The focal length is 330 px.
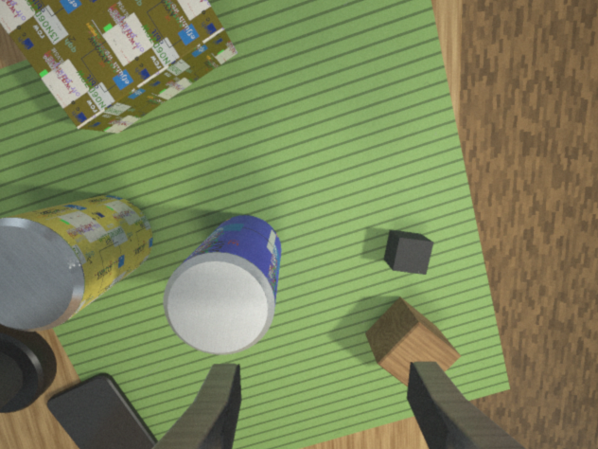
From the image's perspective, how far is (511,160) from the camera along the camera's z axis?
1143 mm

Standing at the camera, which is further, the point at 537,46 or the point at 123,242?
the point at 537,46

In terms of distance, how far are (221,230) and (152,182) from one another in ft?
0.324

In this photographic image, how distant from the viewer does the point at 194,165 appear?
29.2 centimetres

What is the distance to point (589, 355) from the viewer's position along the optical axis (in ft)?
4.322

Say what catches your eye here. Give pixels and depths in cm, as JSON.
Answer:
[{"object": "block", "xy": [408, 252], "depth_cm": 28.2}, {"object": "phone", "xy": [101, 417], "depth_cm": 33.7}, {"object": "box", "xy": [115, 51], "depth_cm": 22.0}, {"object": "can", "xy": [226, 288], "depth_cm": 18.8}]

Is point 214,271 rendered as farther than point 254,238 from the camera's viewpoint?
No

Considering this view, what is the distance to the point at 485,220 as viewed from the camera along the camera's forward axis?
1188 millimetres

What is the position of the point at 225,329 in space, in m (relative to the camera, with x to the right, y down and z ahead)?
(-0.043, 0.062, 0.193)

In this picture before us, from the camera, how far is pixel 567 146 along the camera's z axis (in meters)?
1.136

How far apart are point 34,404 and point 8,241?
25.8cm

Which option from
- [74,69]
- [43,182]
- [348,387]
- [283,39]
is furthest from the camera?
[348,387]

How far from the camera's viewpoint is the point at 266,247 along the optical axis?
23.6 centimetres

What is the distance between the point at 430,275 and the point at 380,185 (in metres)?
0.103

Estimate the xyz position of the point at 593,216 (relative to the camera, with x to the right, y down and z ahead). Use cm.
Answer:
(107.8, -2.9, 119.2)

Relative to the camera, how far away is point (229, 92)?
0.280 metres

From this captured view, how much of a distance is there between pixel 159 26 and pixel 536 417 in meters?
1.854

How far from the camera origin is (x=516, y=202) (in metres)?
1.176
